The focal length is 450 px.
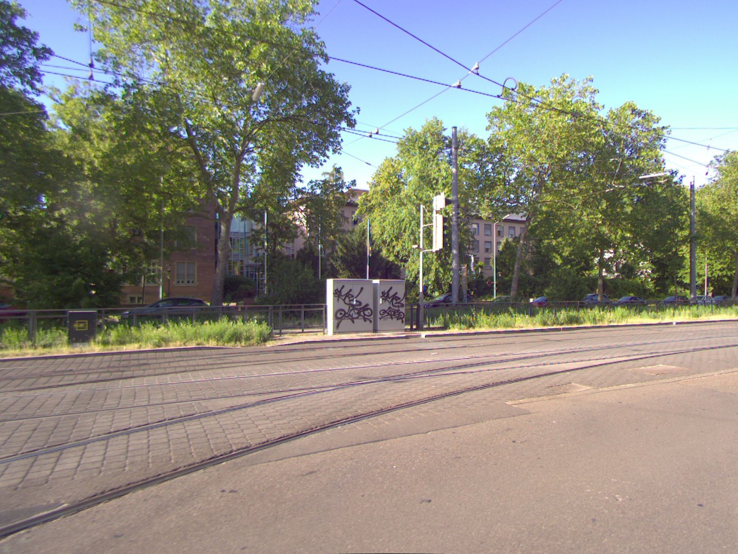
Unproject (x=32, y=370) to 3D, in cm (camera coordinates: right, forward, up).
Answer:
(-596, 837, -160)

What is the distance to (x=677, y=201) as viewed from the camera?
40.4 metres

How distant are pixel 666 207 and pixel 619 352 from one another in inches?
1536

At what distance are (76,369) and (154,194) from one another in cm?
1999

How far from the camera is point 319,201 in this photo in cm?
2548

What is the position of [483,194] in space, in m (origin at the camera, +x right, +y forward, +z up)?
(8.66, 33.99, 6.02)

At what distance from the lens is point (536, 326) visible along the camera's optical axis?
52.5 feet

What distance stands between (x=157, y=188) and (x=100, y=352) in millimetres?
16972

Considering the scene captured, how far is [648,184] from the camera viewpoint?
36.0 metres

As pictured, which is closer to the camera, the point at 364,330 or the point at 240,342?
the point at 240,342

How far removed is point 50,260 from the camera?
765 inches

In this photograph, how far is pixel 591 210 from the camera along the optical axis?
32.1m

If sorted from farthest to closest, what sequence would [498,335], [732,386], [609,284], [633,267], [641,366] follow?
[633,267], [609,284], [498,335], [641,366], [732,386]

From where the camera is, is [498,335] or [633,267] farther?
[633,267]

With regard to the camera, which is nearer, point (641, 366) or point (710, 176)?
point (641, 366)

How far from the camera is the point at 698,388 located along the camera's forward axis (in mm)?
6518

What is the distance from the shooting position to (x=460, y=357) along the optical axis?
9.47m

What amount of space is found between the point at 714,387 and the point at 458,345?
5.54 metres

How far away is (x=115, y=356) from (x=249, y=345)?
9.50ft

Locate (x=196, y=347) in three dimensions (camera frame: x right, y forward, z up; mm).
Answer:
(-4155, 11204, -1635)

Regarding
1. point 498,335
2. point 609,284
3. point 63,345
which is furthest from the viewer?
point 609,284

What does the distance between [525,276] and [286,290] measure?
122ft

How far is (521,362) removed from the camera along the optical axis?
343 inches
